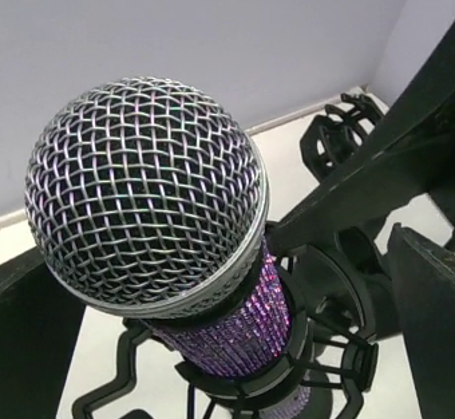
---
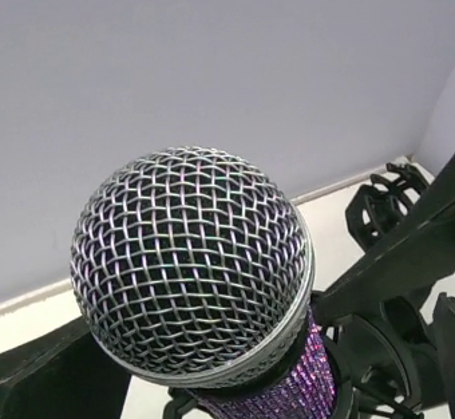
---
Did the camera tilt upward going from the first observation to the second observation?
Yes.
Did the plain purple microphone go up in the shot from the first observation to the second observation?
No.
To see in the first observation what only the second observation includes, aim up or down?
Up.
